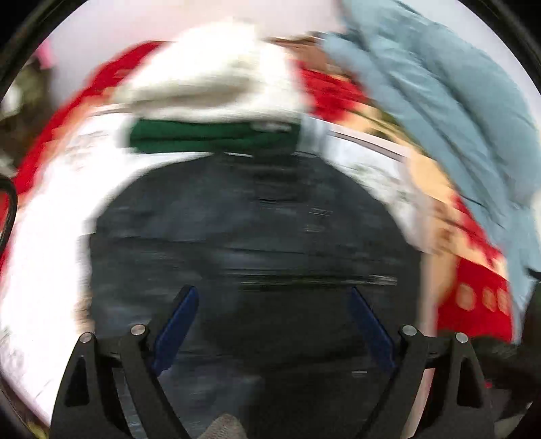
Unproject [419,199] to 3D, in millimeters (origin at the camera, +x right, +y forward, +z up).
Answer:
(332, 373, 66)

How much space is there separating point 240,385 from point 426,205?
490 mm

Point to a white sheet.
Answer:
(43, 243)

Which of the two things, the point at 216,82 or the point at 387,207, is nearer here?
the point at 216,82

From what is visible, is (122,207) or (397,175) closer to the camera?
(122,207)

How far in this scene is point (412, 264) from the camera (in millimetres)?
298

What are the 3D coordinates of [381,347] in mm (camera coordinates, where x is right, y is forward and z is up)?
(50, 72, -54)

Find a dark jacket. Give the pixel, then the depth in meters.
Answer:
[250, 237], 0.285 meters

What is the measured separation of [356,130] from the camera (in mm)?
410

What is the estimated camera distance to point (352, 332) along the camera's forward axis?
241 mm

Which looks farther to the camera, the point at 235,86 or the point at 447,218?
the point at 447,218

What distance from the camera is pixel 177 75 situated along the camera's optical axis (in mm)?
226

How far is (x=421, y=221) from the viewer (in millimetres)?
350

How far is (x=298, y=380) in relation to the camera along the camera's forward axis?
205 millimetres

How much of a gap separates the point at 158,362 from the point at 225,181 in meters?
0.279

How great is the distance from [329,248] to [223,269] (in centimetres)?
15.3

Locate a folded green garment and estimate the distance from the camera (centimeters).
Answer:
(209,137), 29.9 centimeters

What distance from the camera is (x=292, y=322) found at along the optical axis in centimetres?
24.2

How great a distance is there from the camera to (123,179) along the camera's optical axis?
0.318 meters

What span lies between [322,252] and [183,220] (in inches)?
8.10
